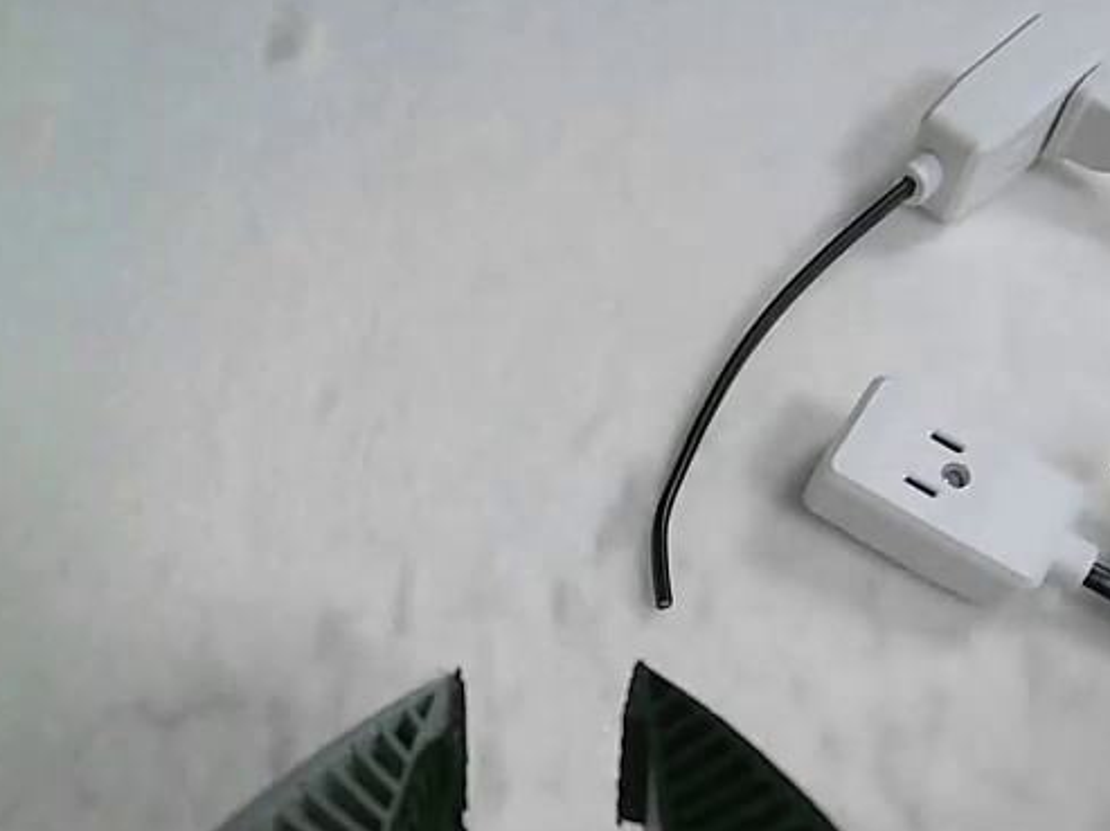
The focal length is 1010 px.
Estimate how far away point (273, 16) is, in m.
0.318
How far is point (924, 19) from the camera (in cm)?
29.6
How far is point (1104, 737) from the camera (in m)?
0.205
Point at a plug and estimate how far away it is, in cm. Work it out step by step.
Position in the image: (958, 503)
Edge pixels: (835, 440), (1086, 572)
Apparent span = √((1086 − 835)² + (572 − 440)²) = 284 px
True span ≈ 5.5 cm
Depth = focal length × true span ÷ apparent span = 1010 × 5.5 ÷ 284 = 19.6 cm
